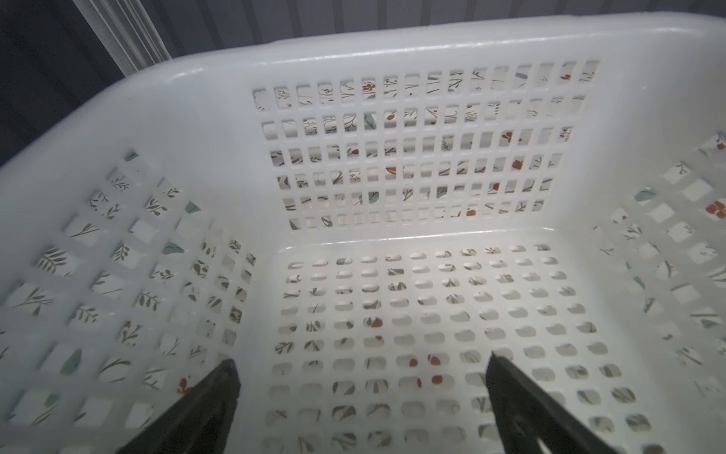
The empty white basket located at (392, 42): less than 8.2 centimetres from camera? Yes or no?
no

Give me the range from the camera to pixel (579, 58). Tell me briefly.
13.4 centimetres or so.

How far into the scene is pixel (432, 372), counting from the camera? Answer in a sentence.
That's 14.7 centimetres.

